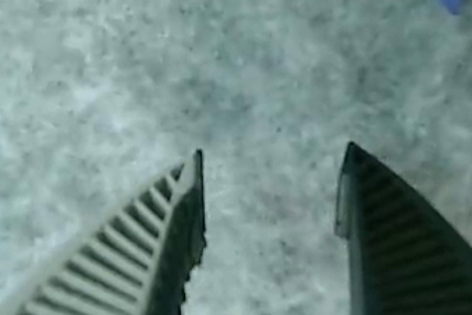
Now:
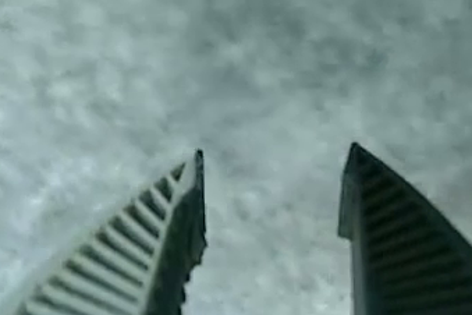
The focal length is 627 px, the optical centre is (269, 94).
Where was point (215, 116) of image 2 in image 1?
[74, 165]
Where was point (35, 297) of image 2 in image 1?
on the gripper
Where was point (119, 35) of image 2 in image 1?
out of view
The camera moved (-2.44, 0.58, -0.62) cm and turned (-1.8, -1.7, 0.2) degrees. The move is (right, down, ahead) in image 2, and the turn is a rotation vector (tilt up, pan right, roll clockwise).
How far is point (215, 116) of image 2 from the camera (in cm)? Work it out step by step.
In image 1: (74, 165)
Lens distortion: small
Corrected for the turn = (74, 165) rotated by (1.8, 1.7, -0.2) degrees = (95, 145)
Shift in x = 95 - 215 = -120 px
Pixels from centre = 95 - 269 = -174 px
Depth = (focal length · move right - pixels from centre · move ahead) / shift = (627 · (-2.44) - (-174) · (-0.62)) / (-120) = (-1529.88 - 107.88) / (-120) = -1637.76 / (-120) = 13.6 cm
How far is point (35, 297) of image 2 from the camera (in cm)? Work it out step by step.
In image 1: it moves with the camera, so can't triangulate
Depth by eye ≈ 8.8 cm
